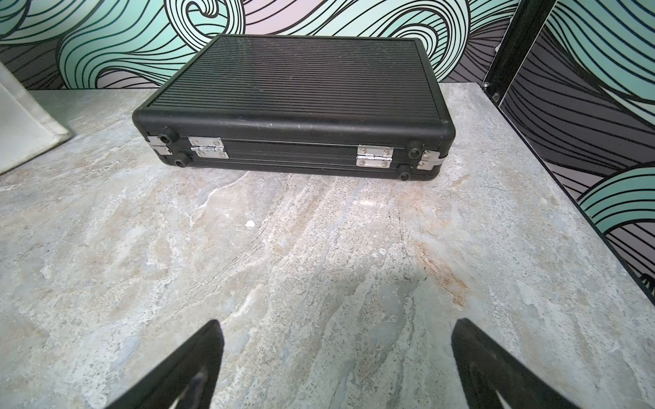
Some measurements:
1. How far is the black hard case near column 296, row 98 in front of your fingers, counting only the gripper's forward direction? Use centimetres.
The approach-axis offset between the TCP and the black hard case near column 296, row 98 is 18.2 centimetres.
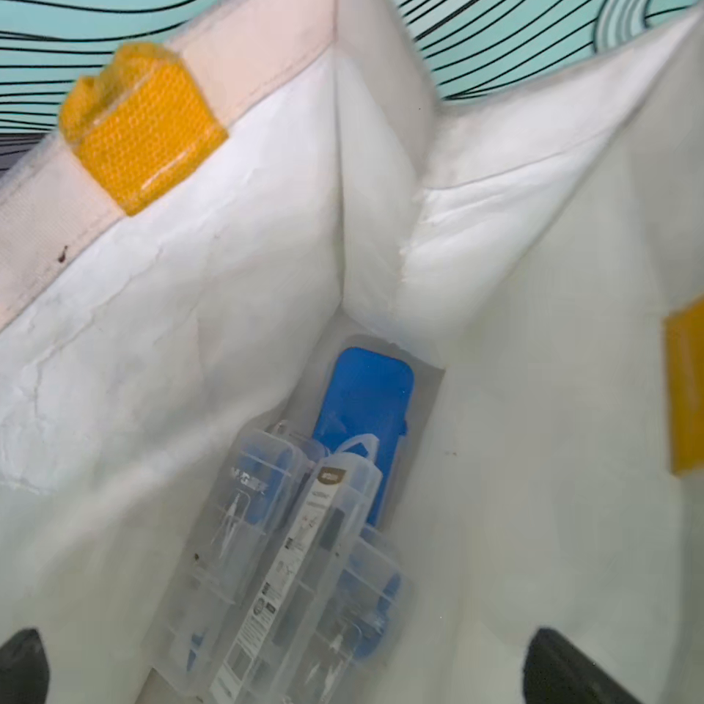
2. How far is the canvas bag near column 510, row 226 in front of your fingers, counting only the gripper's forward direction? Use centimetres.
The approach-axis offset between the TCP and the canvas bag near column 510, row 226 is 10.4 centimetres.
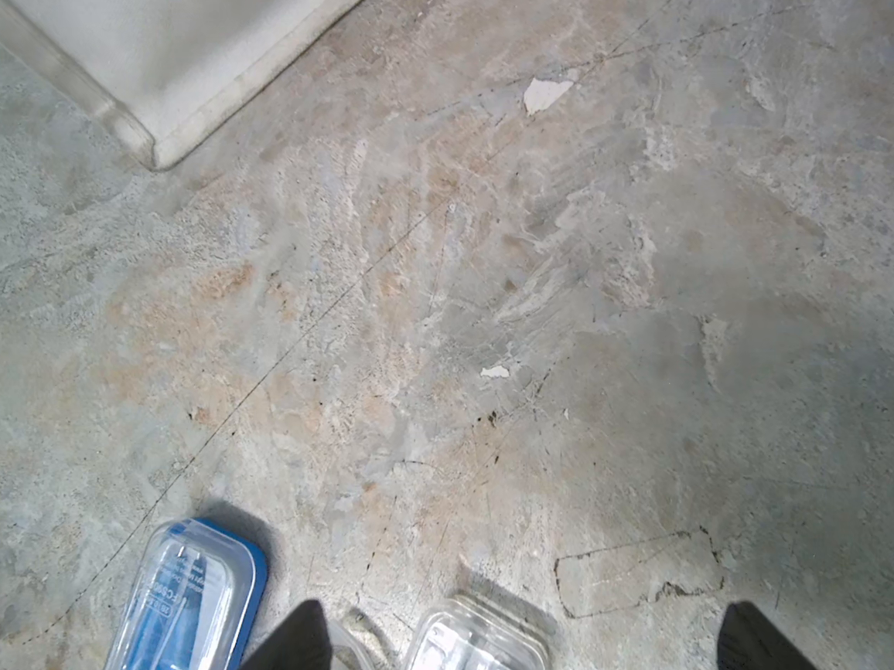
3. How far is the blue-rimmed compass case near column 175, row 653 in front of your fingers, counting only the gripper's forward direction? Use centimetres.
The approach-axis offset between the TCP and the blue-rimmed compass case near column 175, row 653 is 6.4 centimetres.
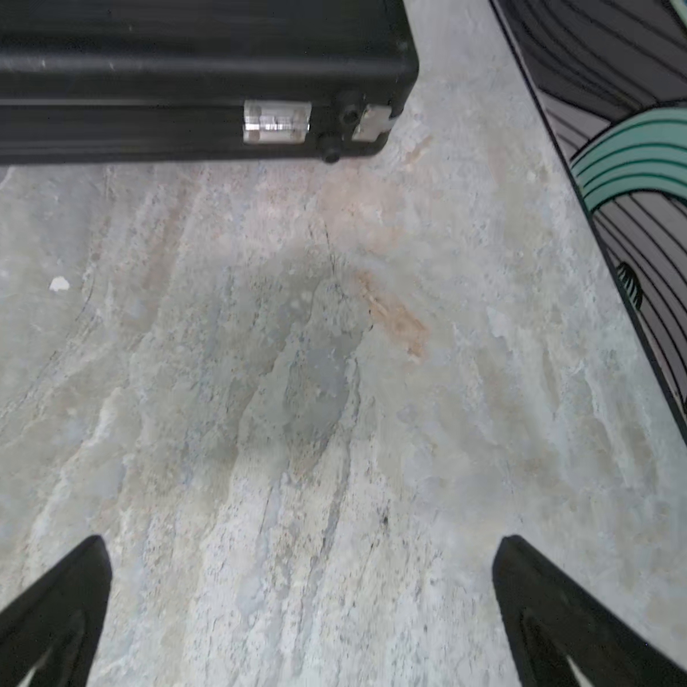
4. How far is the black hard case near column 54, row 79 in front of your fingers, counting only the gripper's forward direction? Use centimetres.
The approach-axis offset between the TCP and the black hard case near column 54, row 79 is 12.3 centimetres.
